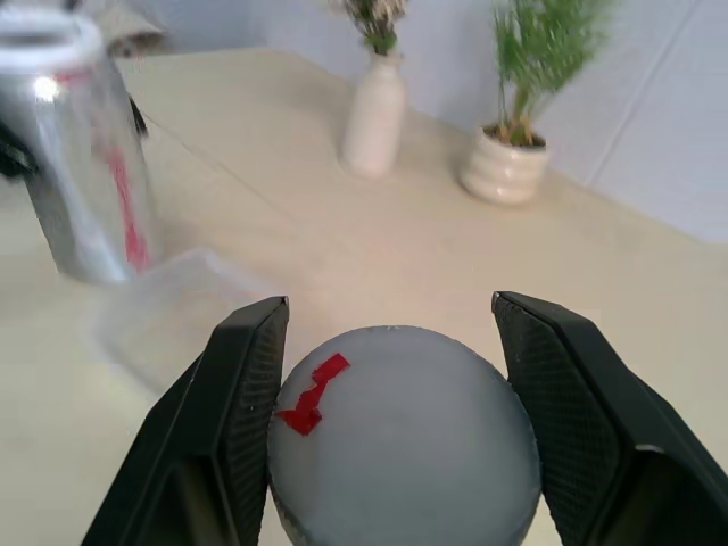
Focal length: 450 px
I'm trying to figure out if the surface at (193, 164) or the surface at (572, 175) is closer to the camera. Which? surface at (193, 164)
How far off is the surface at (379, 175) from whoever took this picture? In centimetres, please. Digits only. 57
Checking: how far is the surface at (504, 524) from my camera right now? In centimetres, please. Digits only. 7
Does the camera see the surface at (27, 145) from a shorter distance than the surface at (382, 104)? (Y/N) Y
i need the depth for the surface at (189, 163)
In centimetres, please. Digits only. 52
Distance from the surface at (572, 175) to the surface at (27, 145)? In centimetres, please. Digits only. 66
